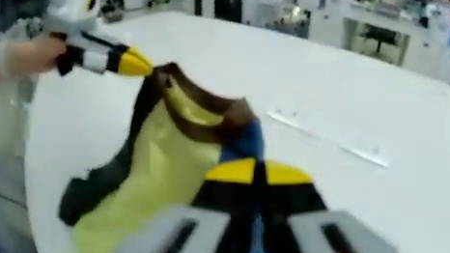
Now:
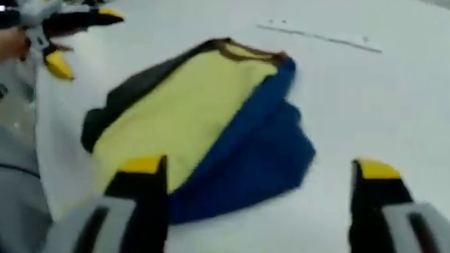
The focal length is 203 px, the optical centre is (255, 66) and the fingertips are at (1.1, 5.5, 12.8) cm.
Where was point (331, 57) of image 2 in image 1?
[334, 174]
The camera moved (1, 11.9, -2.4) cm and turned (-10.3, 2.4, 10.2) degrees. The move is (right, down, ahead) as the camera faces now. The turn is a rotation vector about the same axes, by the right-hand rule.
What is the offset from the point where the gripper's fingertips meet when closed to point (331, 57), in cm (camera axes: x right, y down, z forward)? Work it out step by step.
Match in image 1: (334, 174)
Lens distortion: too large to triangulate
Estimated depth ≈ 35.1 cm
Right of the camera ≈ 13.8 cm
Down from the camera ≈ -1.6 cm
Offset = (right, down, depth) - fingertips = (13.8, -1.6, 35.1) - (1.1, 5.5, 12.8) = (12.7, -7.1, 22.3) cm
Would the fingertips close on that exact spot? no
